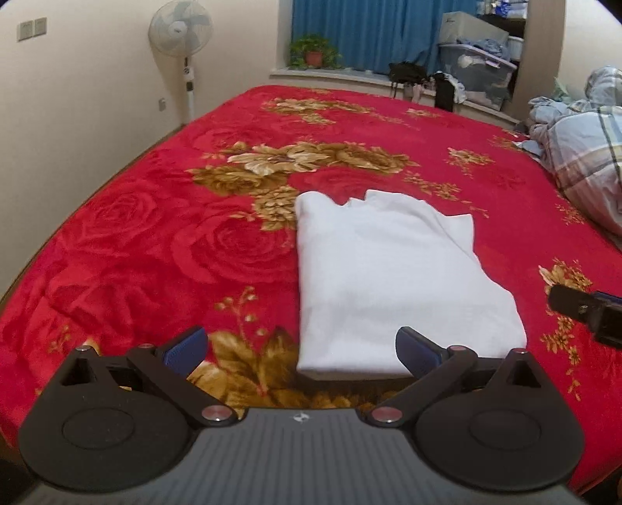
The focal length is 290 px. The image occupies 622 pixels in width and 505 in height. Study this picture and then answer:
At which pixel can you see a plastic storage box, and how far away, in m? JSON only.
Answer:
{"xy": [478, 74], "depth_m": 1.577}

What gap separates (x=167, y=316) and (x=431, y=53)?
2899 mm

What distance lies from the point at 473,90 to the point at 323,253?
2306mm

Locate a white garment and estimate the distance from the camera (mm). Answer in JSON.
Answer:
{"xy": [388, 272], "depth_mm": 295}

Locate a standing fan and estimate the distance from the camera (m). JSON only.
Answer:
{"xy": [182, 35], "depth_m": 1.322}

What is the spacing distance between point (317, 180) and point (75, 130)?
1.368 metres

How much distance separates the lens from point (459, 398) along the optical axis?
61mm

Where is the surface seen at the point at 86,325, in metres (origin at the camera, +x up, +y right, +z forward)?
(-0.076, -0.250, 0.258)

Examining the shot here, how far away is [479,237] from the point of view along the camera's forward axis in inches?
17.37

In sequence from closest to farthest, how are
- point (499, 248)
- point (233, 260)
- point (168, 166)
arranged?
1. point (233, 260)
2. point (499, 248)
3. point (168, 166)

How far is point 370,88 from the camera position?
1.841m

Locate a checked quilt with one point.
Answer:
[583,155]

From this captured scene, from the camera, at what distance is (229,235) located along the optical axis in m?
0.394

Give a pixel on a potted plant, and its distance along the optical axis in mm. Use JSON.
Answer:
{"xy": [313, 53], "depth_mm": 1904}

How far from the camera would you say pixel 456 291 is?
0.925ft

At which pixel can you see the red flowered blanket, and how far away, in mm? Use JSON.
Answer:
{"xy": [136, 241], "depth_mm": 369}

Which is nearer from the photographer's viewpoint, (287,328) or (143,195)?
(287,328)

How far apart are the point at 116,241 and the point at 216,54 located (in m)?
1.954

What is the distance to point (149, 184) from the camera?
19.53 inches

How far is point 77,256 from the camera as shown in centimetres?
33.5

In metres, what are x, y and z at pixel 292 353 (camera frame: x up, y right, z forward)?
(-0.090, -0.011, 0.267)

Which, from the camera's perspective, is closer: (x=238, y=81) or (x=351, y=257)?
(x=351, y=257)

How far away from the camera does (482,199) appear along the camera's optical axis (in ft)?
1.865
